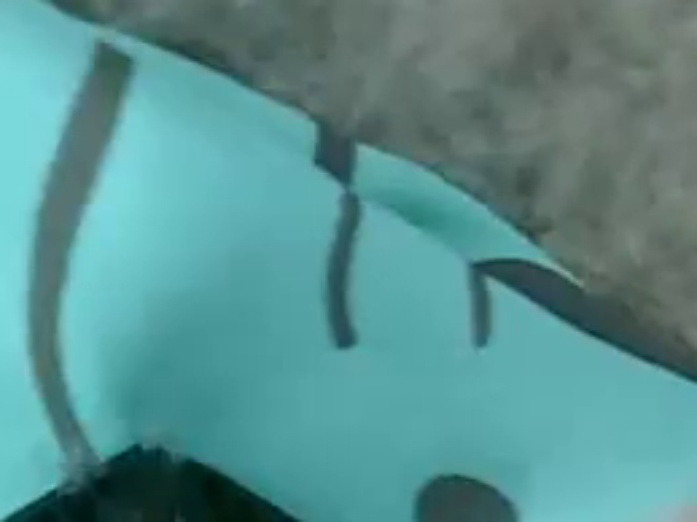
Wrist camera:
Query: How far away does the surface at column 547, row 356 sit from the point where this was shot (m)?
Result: ~0.126 m.
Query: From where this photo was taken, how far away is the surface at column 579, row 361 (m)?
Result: ~0.128 m.
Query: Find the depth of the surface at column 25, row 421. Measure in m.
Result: ~0.126 m.
